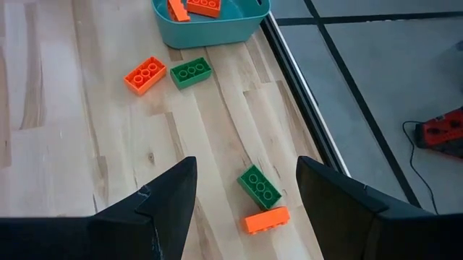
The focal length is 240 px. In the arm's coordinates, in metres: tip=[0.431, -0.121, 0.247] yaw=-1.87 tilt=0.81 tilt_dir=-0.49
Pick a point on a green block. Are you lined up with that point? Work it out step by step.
Green block: at (261, 185)
Where the gripper would land if lowered vertically: (203, 214)
Error right in the picture ~ 0.085 m
Error up in the picture ~ 0.041 m
Picture right, in the arm's axes = (cos(yaw), sin(yaw)) = (cos(-1.87), sin(-1.87)) = (-0.295, -0.956)
Picture up, in the arm's axes = (-sin(yaw), cos(yaw)) = (0.956, -0.295)
Move = error right * picture right + error up * picture up = 0.085 * (-0.295, -0.956) + 0.041 * (0.956, -0.295) = (0.014, -0.093) m
Goal = tip + move = (0.431, -0.121) + (0.014, -0.093) = (0.445, -0.214) m
Distance to move = sqrt(0.014**2 + (-0.093)**2) = 0.094 m
Lined up (within 0.02 m)? 0.094 >= 0.02, so no
